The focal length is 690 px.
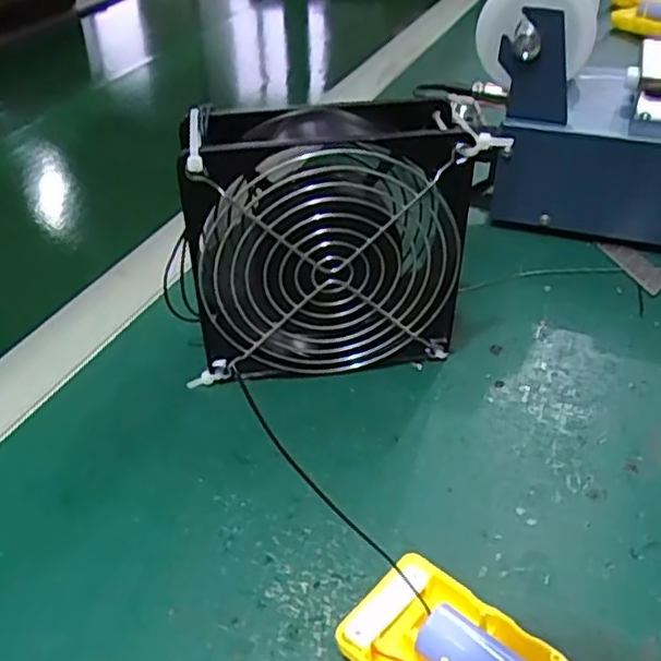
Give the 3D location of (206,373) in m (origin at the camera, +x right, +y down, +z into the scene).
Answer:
(-0.060, 0.021, 0.334)

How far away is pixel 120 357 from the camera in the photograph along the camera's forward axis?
353 mm

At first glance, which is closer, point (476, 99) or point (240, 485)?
point (240, 485)

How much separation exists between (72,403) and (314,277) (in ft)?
0.43

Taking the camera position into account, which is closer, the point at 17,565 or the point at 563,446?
the point at 17,565

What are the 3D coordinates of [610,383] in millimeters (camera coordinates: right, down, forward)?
(135, 26, 333)

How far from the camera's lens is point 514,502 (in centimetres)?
28.5

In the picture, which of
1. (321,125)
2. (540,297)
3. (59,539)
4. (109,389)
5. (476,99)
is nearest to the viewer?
(59,539)

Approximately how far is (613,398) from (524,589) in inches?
4.44

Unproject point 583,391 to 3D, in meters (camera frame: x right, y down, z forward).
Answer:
(0.121, 0.029, 0.331)

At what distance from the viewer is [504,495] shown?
11.31 inches

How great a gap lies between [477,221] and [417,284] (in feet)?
0.51

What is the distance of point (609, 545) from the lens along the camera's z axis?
269mm

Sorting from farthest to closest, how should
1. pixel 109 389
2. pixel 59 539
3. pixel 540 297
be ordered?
pixel 540 297 > pixel 109 389 > pixel 59 539

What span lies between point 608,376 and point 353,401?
0.12 meters

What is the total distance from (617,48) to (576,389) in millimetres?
514

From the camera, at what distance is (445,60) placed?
657mm

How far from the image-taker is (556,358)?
35.0 cm

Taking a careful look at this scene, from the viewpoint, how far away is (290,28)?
4.151 feet

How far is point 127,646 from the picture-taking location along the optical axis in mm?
241

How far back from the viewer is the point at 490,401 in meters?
0.33

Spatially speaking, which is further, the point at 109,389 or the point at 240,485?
the point at 109,389

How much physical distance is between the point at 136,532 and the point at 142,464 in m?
0.04
